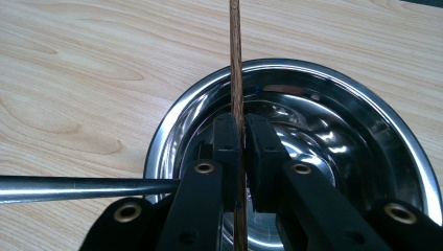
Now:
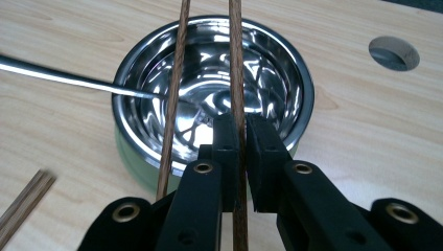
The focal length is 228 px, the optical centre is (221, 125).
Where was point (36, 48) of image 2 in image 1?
[39, 93]
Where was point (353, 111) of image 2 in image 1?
out of view
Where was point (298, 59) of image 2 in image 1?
[403, 128]
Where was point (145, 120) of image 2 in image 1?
hidden
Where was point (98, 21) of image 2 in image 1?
[112, 53]
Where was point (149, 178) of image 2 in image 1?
out of view
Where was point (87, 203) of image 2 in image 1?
out of view
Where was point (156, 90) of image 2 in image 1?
hidden
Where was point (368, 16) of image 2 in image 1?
out of view
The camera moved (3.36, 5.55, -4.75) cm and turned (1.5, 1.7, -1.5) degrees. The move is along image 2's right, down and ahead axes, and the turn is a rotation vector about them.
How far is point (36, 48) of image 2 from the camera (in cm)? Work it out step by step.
In image 1: (39, 93)
Lens distortion: small
With the camera's turn undone = (39, 93) rotated by (-1.5, -1.7, 1.5) degrees = (29, 93)
Disparity in y = 93 - 48 = 45 px
Pixels from centre = 93 - 125 = -32 px
Depth = (focal length * move down - pixels from centre * move ahead) / disparity = (228 * 5.55 - (-32) * (-4.75)) / 45 = (1265.4 - 152) / 45 = 1113.4 / 45 = 24.7 cm
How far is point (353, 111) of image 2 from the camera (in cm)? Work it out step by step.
In image 1: out of view, so can't triangulate
Depth ≈ 20.5 cm
